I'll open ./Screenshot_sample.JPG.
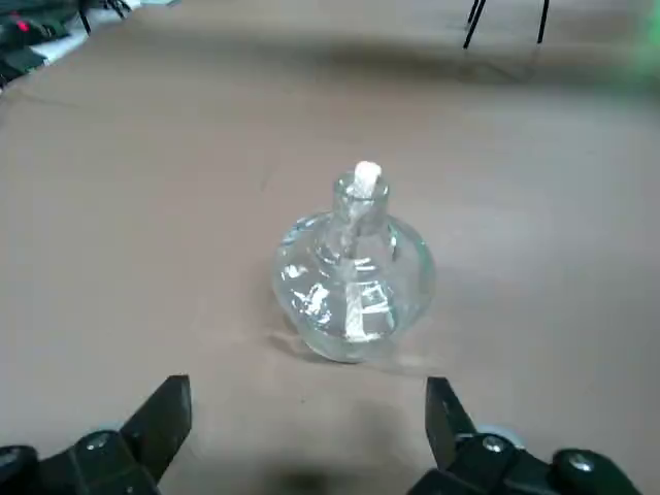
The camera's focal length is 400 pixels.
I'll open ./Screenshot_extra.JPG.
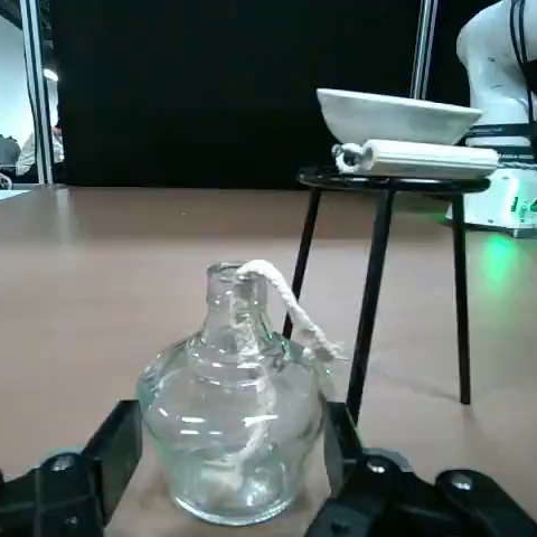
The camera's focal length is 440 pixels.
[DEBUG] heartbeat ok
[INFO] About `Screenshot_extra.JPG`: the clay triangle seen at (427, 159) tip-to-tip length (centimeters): 5.8
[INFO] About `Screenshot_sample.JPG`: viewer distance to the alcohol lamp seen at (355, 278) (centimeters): 18.6
